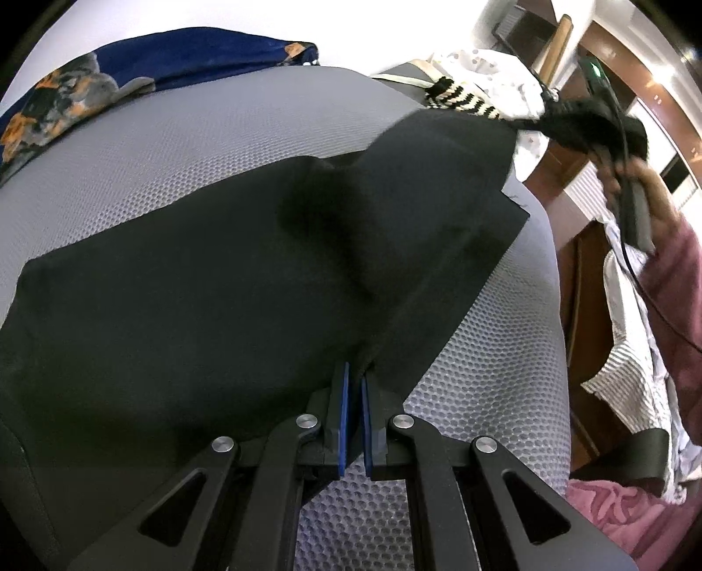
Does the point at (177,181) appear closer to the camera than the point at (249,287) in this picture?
no
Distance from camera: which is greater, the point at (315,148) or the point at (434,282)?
The farther one is the point at (315,148).
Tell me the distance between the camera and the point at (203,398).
It's 113 mm away.
